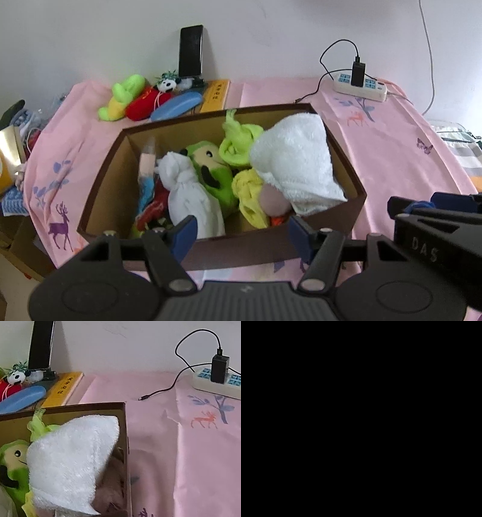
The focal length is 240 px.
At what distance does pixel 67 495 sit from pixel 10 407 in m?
0.424

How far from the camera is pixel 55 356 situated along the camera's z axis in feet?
2.300

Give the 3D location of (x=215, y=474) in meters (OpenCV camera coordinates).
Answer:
(0.147, 0.085, 0.355)

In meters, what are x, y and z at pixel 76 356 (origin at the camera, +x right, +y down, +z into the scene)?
(-0.132, -0.185, 0.697)

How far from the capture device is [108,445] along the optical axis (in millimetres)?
262

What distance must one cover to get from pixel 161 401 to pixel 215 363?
0.159m

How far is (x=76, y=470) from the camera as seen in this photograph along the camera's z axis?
0.210 m

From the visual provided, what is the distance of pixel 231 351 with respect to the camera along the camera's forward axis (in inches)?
24.72

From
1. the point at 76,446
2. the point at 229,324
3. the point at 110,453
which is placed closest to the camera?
the point at 76,446

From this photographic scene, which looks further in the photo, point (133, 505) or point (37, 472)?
point (133, 505)

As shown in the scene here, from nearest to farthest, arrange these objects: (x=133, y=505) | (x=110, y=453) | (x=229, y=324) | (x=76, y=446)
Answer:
1. (x=76, y=446)
2. (x=110, y=453)
3. (x=133, y=505)
4. (x=229, y=324)

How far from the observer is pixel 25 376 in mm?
650

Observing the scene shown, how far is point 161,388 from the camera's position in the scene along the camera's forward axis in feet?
2.016

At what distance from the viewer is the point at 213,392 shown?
582 millimetres

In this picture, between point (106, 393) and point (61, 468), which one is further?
point (106, 393)

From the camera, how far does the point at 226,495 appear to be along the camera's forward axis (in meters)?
0.320

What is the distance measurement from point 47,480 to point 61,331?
563mm

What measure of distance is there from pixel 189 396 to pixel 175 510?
1.105 feet

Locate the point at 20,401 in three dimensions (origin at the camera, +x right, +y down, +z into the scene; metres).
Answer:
(-0.243, -0.050, 0.560)

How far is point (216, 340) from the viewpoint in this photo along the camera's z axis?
62.0cm

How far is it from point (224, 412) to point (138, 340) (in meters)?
0.305

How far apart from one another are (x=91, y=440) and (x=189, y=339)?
0.505m

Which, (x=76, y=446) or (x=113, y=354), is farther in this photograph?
(x=113, y=354)
